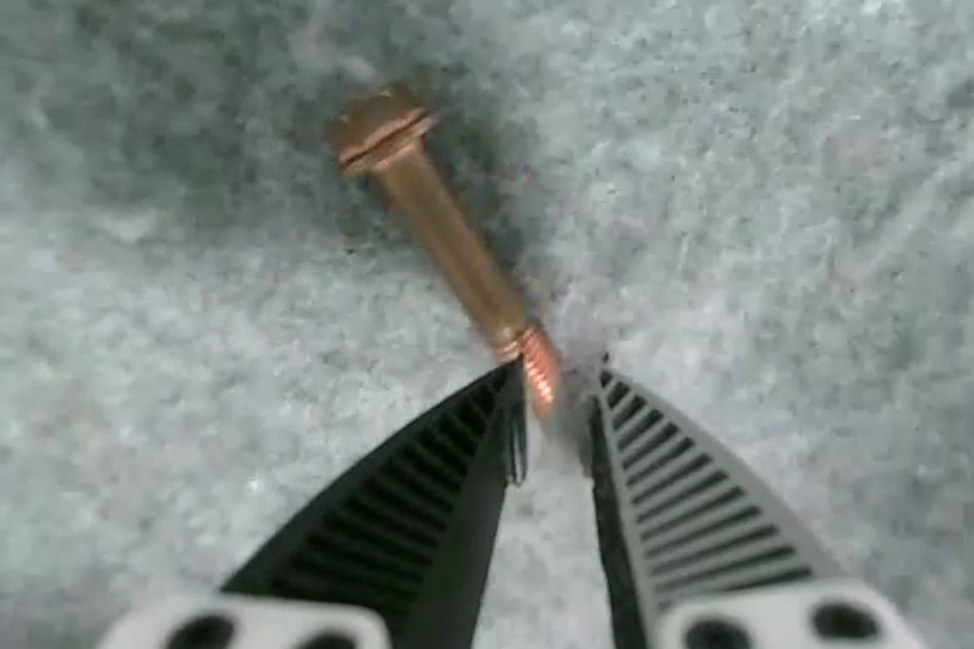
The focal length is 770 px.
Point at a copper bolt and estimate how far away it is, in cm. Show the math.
Location: (434, 219)
Endpoints: (353, 101), (558, 356)
Apparent span = √((558 − 353)² + (356 − 101)²) = 327 px
True span ≈ 5.6 cm
Distance = focal length × true span / apparent span = 770 × 5.6 / 327 = 13.2 cm
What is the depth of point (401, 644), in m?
0.077
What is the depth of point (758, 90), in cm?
13.7
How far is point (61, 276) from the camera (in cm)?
13.0
